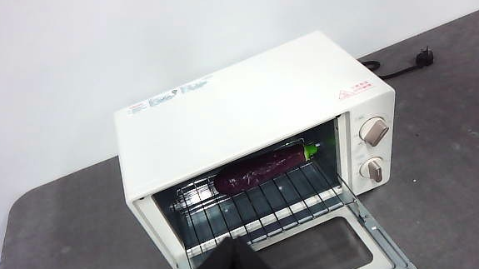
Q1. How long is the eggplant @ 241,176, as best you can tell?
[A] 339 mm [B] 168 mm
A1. B

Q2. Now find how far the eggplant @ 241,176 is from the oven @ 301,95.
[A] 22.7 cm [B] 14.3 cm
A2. B

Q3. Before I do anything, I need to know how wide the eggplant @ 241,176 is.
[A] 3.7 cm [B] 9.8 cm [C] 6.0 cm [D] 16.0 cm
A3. A

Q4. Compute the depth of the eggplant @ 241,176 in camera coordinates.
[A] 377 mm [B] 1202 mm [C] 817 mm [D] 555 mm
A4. D

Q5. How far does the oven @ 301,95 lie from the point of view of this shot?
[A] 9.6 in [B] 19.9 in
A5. B

